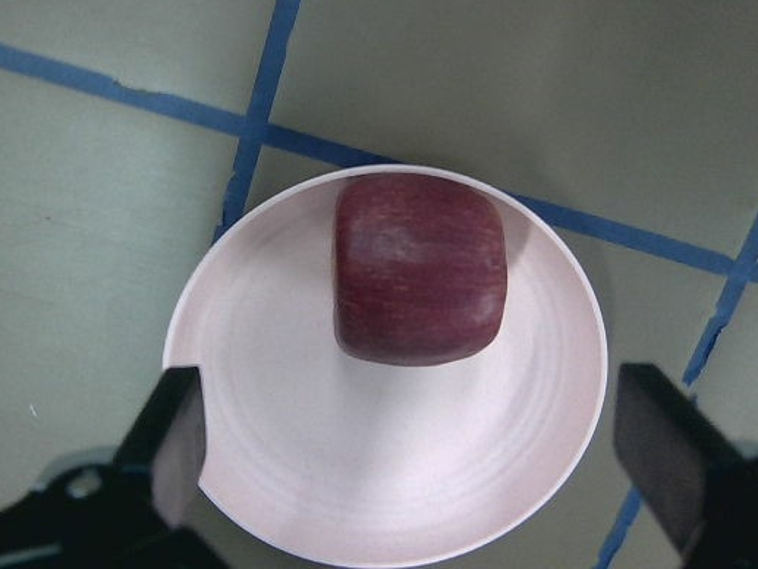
What move in the plane perpendicular to the gripper's axis makes the tool tip face the plate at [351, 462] head-on?
Answer: left: 0.7 inches; down: 4.7 inches
Is the gap between the fingertips and the apple smaller than 6 inches? Write 1 for yes and 0 for no.
Answer: 1
What advance is still needed to bring the fingertips level with the plate?
Answer: around 6.2 inches
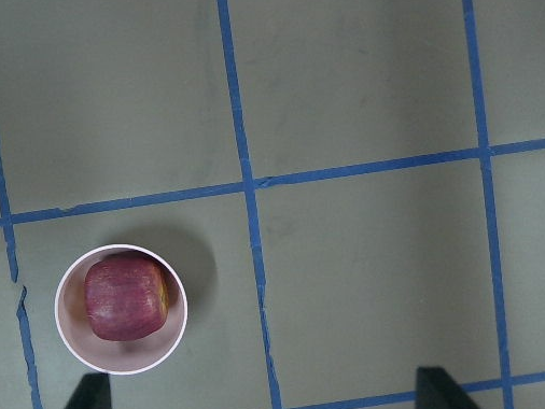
Is the gap between the fingertips and the bowl at [133, 356] smaller than 32 inches? Write 1 for yes and 0 for no.
Answer: 1
What advance is still needed to bring the fingertips level with the apple?
Answer: around 11.5 inches
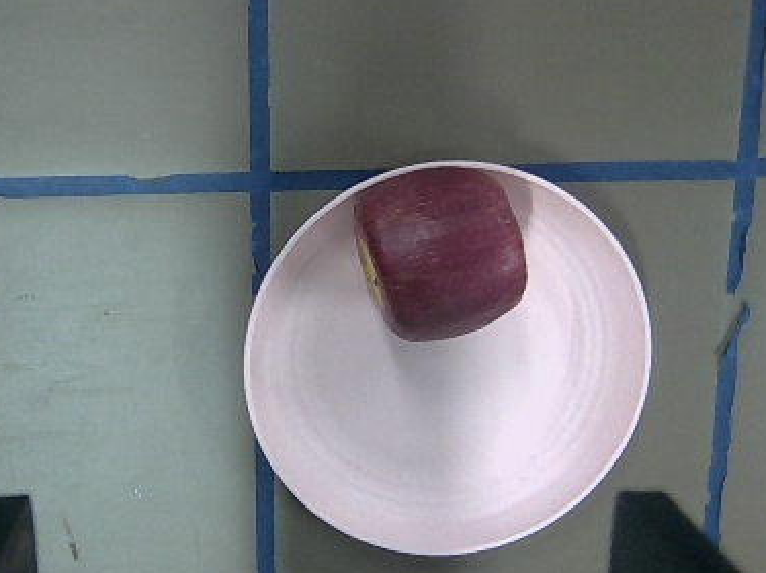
Is the gap between the fingertips and the plate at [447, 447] smaller than 20 inches? Write 1 for yes and 0 for no.
Answer: 1
What advance is still needed to bring the fingertips level with the apple?
Answer: around 9.7 inches
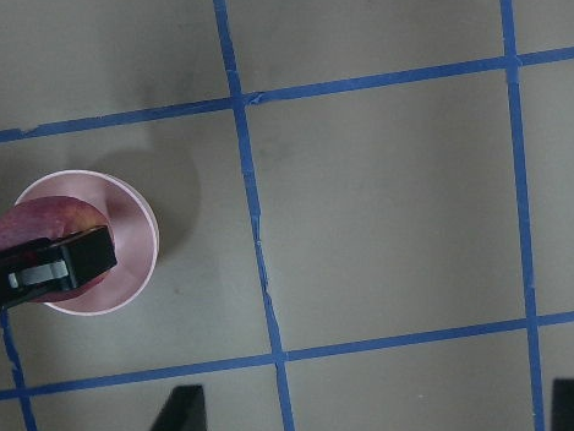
Is the gap between the fingertips and the apple smaller than 6 inches? Write 1 for yes and 0 for no.
Answer: 0
